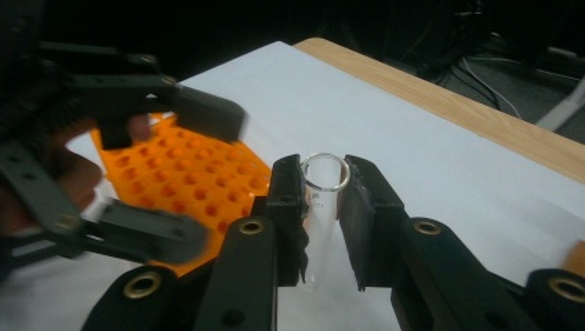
1. Quick one: depth of the spot at (55, 315)? A rough figure will do. Reply in plain English.
Maybe 10 inches.
2. Quick one: depth of the spot at (556, 115)? A rough figure will do. Reply in plain English.
Maybe 50 inches.
3. Quick one: depth of the spot at (239, 37)? A rough figure will do. Reply in plain English.
Maybe 48 inches.
4. Quick one: depth of the spot at (438, 173)? A rough figure will do. Reply in plain English.
Maybe 13 inches.
5. Quick one: depth of the spot at (50, 268)? A rough figure will do. Reply in plain English.
Maybe 11 inches.
6. Quick one: depth of the spot at (322, 229)? A rough figure will do. Reply in plain English.
Maybe 4 inches.
